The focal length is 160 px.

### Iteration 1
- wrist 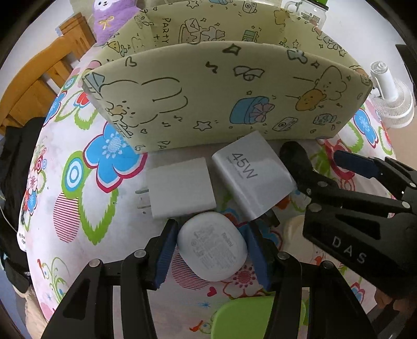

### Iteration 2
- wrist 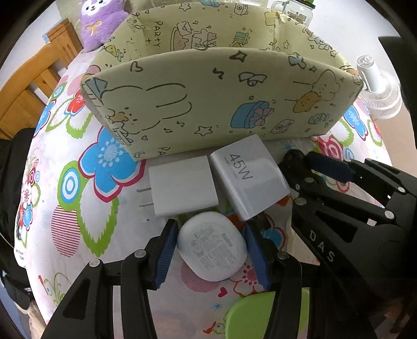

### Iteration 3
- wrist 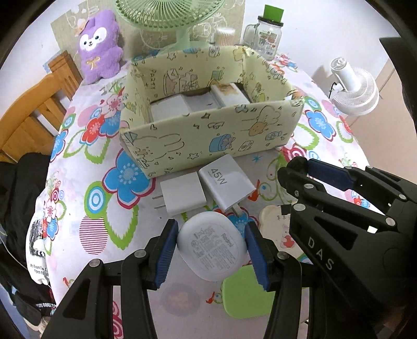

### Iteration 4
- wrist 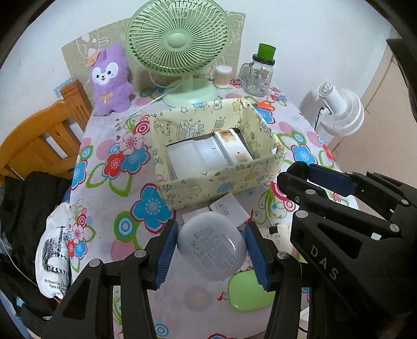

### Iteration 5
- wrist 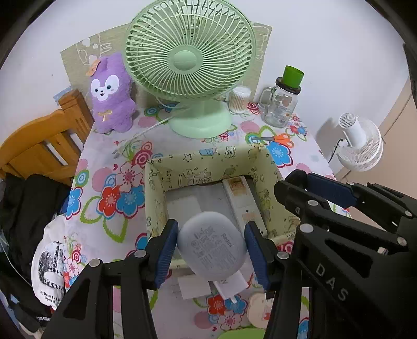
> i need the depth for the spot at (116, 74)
0.274 m
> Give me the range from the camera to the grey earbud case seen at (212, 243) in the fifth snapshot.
0.101 m
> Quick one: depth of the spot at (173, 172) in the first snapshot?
0.112 m
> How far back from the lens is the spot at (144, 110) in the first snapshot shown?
0.082 m
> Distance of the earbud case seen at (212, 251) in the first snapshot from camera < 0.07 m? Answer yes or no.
no
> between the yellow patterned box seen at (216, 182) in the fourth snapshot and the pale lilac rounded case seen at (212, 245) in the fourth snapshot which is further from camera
the yellow patterned box
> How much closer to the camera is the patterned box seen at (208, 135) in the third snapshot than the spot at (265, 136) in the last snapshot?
0.257 m
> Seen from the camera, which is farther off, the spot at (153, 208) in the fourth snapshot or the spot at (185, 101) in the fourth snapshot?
the spot at (185, 101) in the fourth snapshot
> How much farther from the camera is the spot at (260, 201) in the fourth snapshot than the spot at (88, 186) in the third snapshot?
0.096 m
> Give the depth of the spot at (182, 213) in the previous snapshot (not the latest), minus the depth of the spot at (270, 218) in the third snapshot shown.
0.092 m
